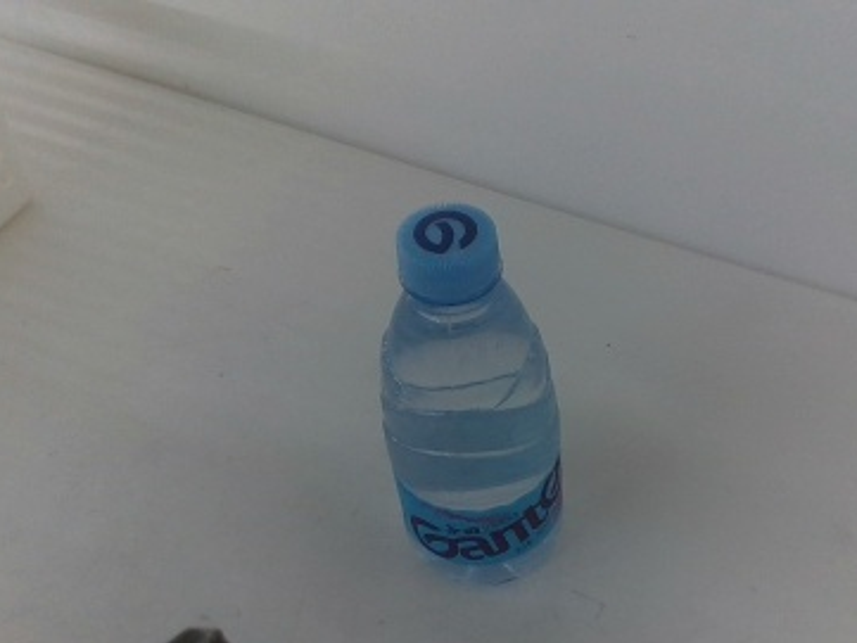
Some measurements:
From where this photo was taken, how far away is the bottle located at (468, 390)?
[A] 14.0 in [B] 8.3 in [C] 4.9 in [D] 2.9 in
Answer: [A] 14.0 in
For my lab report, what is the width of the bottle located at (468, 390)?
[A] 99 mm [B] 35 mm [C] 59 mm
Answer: [C] 59 mm
